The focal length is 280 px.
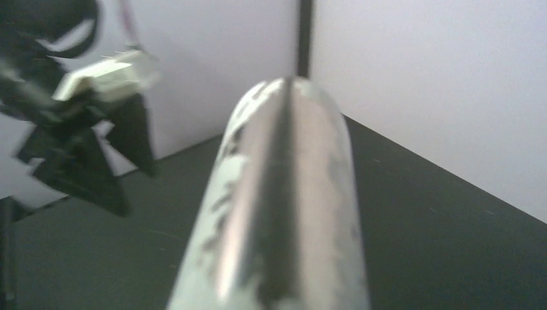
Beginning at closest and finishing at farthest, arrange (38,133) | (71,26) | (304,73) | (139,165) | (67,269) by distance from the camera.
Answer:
1. (38,133)
2. (71,26)
3. (139,165)
4. (67,269)
5. (304,73)

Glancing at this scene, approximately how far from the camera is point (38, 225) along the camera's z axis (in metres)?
0.475

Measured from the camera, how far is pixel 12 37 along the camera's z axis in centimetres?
20.7

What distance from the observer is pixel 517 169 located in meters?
0.471

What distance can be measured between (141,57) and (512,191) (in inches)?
24.22

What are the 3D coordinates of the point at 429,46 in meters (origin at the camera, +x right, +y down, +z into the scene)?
(0.293, -0.201, 0.510)

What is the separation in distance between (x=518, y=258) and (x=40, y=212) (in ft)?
2.589

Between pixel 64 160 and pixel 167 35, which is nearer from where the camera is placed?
pixel 64 160

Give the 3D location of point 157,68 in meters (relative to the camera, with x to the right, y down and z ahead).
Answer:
(-0.098, -0.075, 0.241)

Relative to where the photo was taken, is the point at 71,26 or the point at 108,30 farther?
the point at 108,30

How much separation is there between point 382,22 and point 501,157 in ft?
1.099

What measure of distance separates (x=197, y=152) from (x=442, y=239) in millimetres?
493

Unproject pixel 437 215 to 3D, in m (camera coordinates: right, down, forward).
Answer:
(0.285, 0.101, 0.473)

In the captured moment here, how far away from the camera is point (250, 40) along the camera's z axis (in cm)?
66.6

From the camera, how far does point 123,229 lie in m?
0.465

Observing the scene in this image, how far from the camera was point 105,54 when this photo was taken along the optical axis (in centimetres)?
50.2

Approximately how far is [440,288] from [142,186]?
524 millimetres

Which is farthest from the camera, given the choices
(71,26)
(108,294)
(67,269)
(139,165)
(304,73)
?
(304,73)

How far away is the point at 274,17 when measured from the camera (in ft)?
2.216

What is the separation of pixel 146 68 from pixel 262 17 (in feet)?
1.658

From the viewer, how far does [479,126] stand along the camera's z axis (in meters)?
0.493

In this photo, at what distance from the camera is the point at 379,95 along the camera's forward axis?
0.642 meters
